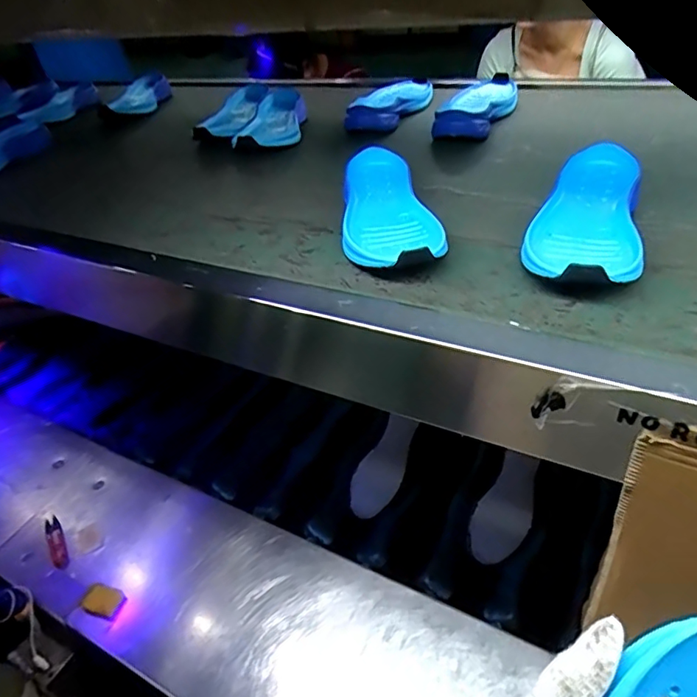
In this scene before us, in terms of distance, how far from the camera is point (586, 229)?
482 mm

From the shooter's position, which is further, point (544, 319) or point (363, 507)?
point (363, 507)

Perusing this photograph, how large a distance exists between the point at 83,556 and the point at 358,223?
2.152ft

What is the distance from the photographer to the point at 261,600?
698 mm

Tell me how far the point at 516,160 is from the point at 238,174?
45.2 centimetres

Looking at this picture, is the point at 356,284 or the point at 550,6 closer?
the point at 550,6

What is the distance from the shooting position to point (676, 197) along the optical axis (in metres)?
0.55

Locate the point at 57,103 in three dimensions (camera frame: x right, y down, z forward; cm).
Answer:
(-68.0, -57.3, 122.5)

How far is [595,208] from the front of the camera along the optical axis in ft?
1.67

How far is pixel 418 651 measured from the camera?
62.4 cm

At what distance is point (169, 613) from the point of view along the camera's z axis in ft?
2.35

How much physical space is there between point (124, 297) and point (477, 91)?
66.5cm

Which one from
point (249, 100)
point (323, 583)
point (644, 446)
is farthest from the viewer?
point (249, 100)

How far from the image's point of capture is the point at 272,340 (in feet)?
1.72

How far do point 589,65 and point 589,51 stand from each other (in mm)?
30

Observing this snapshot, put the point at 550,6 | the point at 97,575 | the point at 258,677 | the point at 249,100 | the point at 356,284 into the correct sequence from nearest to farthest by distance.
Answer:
the point at 550,6
the point at 356,284
the point at 258,677
the point at 97,575
the point at 249,100

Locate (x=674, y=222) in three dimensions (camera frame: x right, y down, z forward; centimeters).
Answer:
(31.7, -12.3, 50.9)

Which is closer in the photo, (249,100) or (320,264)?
(320,264)

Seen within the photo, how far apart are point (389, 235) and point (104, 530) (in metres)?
0.64

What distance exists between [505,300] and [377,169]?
0.26m

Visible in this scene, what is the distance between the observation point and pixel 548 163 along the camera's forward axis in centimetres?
65.6

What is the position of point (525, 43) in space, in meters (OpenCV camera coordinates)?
(0.426, -0.733, 1.259)

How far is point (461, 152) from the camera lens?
766 millimetres
